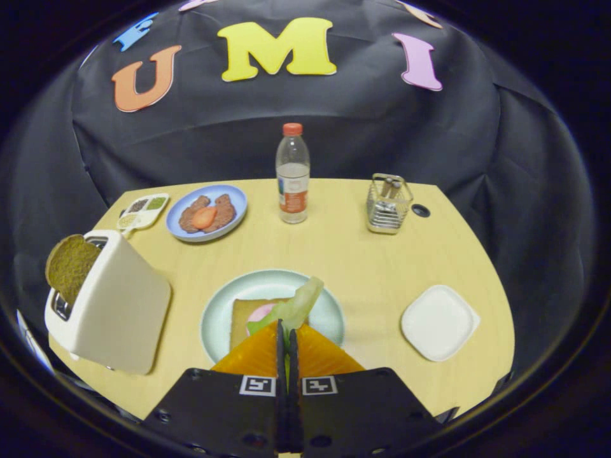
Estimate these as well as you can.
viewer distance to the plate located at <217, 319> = 10.1 in
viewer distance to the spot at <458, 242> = 15.9 in
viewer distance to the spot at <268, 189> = 21.9 in
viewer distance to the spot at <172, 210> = 17.1 in
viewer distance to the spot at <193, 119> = 20.5 in
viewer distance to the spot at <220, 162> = 25.8 in
